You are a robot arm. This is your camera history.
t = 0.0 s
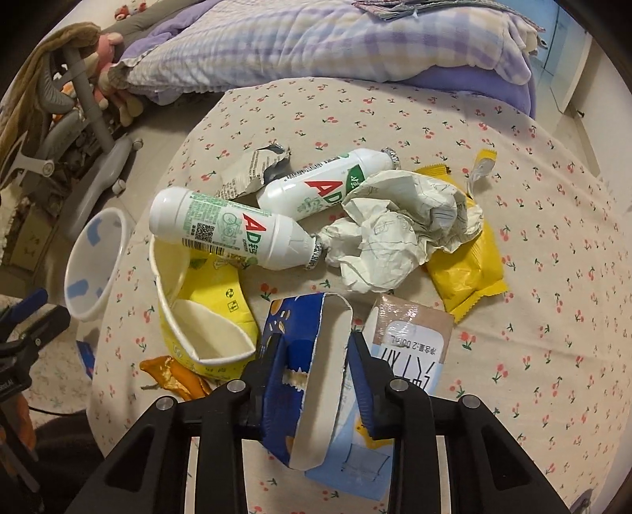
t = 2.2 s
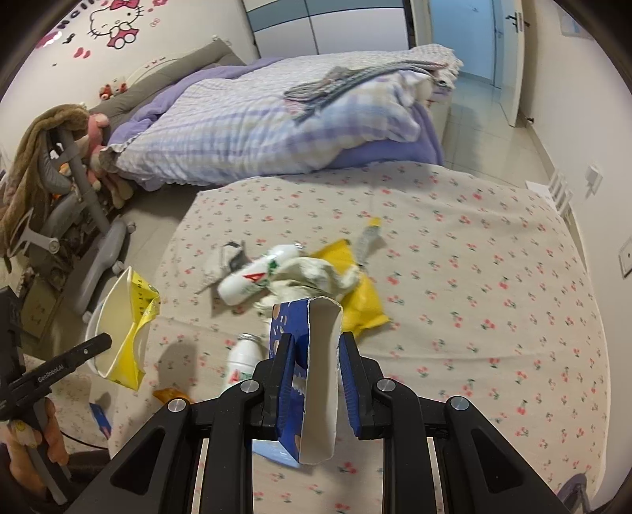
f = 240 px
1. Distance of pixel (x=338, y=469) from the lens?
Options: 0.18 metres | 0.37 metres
0.18 metres
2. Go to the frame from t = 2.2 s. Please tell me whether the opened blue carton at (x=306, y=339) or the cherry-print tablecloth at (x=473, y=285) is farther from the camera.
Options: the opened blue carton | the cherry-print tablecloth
the cherry-print tablecloth
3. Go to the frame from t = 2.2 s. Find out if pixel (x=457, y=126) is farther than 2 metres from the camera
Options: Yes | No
No
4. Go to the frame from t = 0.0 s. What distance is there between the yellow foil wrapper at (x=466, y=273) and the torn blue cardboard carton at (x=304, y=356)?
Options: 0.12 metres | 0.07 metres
0.12 metres
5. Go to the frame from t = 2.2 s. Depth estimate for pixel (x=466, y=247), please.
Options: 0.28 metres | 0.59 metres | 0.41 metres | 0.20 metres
0.28 metres
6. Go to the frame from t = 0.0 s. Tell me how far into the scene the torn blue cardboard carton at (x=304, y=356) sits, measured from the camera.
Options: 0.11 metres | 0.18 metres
0.11 metres
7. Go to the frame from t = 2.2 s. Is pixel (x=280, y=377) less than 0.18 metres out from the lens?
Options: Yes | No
Yes
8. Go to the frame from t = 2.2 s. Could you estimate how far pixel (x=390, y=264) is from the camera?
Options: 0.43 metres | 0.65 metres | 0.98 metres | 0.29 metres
0.29 metres
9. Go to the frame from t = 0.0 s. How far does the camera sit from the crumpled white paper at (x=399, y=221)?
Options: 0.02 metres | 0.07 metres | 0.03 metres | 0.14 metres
0.14 metres
